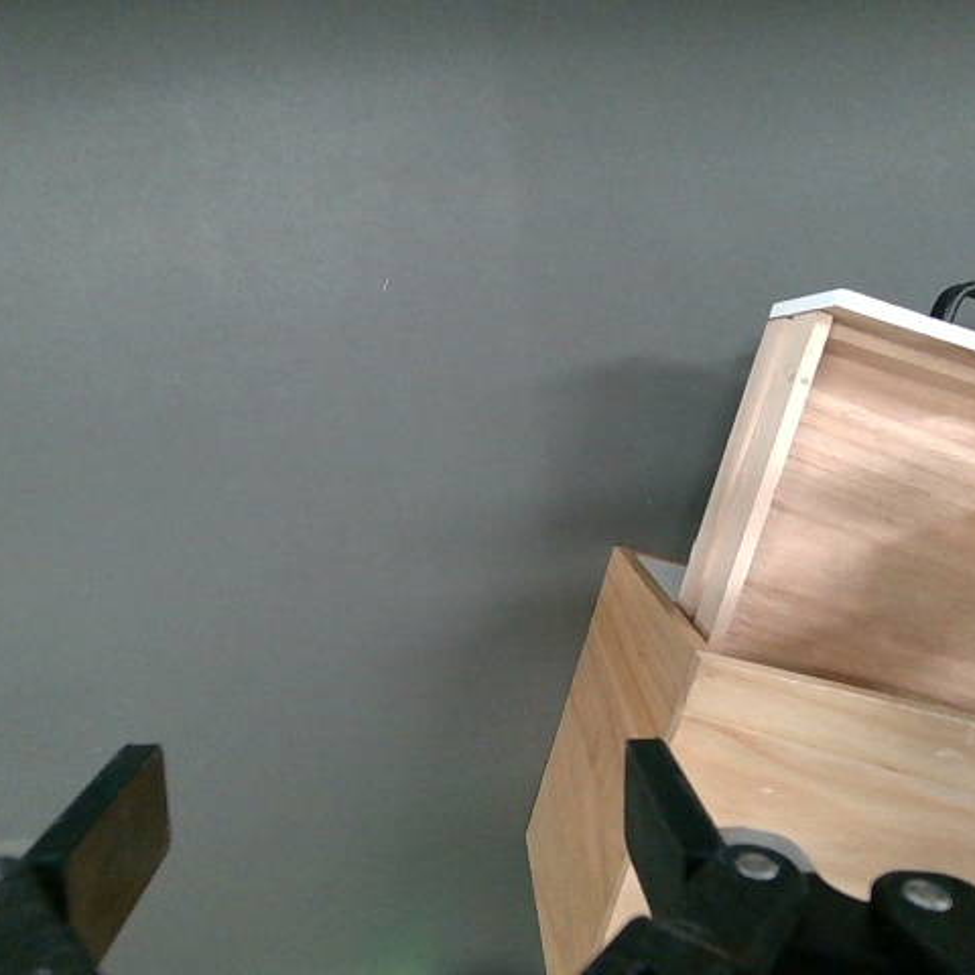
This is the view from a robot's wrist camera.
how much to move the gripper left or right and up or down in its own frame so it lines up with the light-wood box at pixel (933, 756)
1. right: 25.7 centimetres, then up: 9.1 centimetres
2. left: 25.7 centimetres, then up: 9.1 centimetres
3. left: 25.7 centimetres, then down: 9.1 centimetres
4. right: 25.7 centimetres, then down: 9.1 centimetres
4
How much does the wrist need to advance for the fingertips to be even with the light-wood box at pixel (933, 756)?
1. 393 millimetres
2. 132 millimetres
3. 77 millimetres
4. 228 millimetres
4
